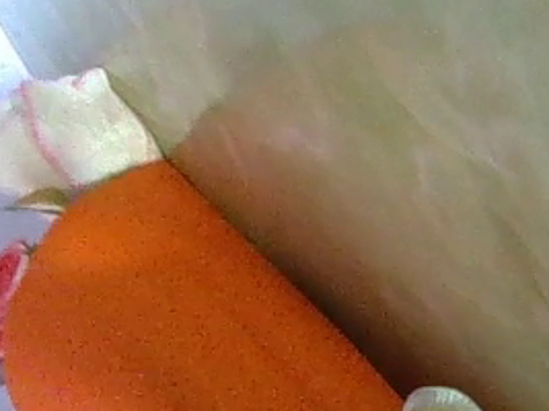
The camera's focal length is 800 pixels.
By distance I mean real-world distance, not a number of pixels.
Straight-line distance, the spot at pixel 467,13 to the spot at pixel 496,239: 2.1 inches.
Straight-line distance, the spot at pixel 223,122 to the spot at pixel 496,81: 5.2 inches.
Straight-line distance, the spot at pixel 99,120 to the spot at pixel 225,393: 5.2 inches.
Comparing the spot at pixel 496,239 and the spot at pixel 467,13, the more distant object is the spot at pixel 496,239.
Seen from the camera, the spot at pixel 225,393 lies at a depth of 8.2 inches.
